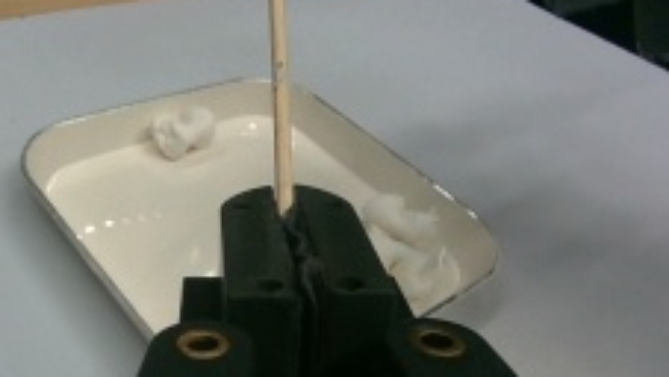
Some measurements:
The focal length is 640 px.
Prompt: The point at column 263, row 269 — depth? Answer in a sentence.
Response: It's about 82 mm away.

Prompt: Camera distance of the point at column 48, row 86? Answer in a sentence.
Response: I'd estimate 301 mm.

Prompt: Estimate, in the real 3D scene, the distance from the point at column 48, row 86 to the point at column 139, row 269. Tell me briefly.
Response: Roughly 132 mm.

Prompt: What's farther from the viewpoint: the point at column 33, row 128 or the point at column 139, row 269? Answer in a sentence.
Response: The point at column 33, row 128 is further.

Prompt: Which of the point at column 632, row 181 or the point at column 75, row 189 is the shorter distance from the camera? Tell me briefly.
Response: Looks like the point at column 75, row 189.

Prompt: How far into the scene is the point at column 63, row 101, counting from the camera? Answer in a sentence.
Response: It's 294 mm away.

